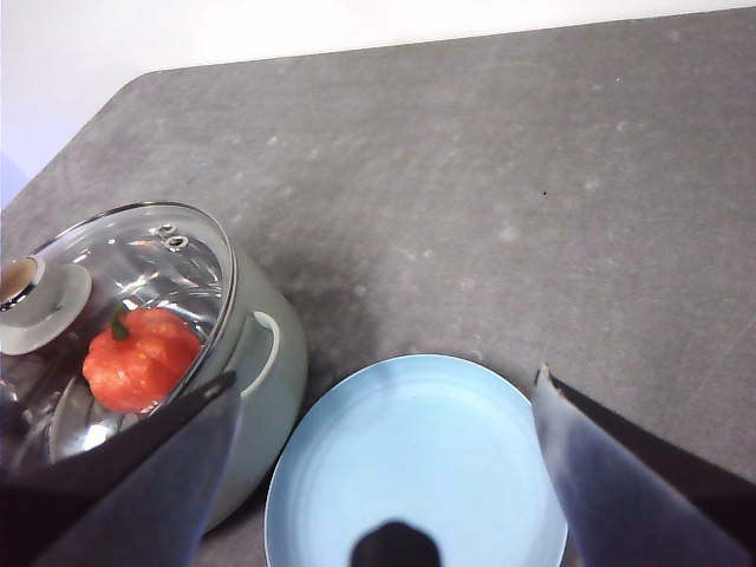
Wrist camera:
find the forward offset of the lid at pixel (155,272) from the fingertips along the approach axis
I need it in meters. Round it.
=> 0.31 meters
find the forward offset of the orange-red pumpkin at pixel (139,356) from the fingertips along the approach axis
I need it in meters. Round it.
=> 0.23 meters
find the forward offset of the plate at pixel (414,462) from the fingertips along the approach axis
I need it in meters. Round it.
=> 0.19 meters
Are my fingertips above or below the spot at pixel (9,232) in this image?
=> below
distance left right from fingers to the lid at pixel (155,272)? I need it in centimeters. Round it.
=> 20 centimeters left
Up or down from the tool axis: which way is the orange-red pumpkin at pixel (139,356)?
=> down
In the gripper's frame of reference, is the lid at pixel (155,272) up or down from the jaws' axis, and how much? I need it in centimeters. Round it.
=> 8 centimeters down
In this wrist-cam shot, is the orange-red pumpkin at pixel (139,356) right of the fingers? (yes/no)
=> no
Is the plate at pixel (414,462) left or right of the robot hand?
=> right
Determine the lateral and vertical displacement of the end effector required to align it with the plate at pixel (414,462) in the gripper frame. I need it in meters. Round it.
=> 0.02 meters right; 0.18 meters down
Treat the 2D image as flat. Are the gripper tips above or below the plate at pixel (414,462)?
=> above
